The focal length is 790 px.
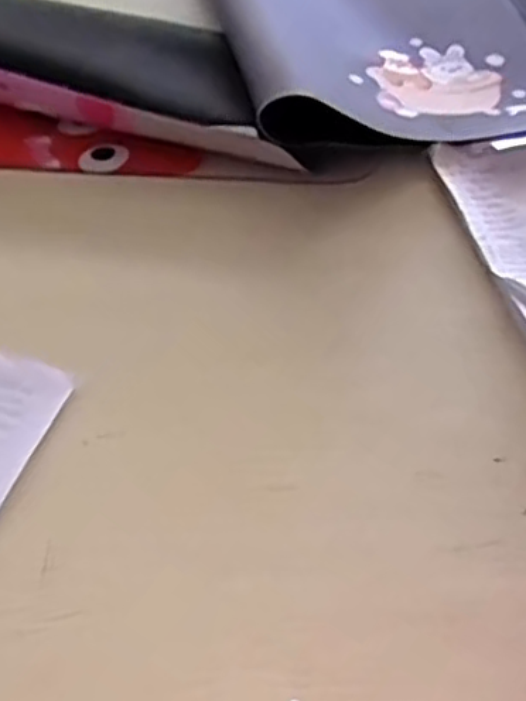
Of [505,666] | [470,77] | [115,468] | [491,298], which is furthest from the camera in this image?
[470,77]

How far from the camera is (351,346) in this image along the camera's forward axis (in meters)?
0.686

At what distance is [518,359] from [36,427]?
0.391 meters

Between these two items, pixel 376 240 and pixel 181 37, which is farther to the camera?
pixel 181 37

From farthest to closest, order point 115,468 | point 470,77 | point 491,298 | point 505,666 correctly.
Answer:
1. point 470,77
2. point 491,298
3. point 115,468
4. point 505,666

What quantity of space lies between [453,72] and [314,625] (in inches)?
24.69

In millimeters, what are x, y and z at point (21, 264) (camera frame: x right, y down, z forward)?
(-207, -68, 751)

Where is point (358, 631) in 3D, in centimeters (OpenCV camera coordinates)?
(6.6, 19.6, 52.9)

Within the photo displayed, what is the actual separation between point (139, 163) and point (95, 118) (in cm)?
5.6

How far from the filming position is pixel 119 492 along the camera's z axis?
60.5 cm

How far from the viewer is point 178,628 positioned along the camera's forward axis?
54.0 cm

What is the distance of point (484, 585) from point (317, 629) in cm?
12.6

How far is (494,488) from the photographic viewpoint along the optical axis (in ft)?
1.946

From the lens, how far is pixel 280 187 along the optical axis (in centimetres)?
81.4

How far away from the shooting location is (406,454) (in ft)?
2.021

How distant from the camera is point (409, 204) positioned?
0.772 metres

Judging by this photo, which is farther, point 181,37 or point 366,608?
point 181,37

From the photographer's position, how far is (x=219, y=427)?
649 millimetres

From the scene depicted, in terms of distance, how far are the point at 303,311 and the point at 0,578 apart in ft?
1.073

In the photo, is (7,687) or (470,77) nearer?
(7,687)

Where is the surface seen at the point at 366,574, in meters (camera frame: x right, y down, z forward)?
(0.074, 0.162, 0.552)

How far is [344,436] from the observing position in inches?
25.16

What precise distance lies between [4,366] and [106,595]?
22.6 cm
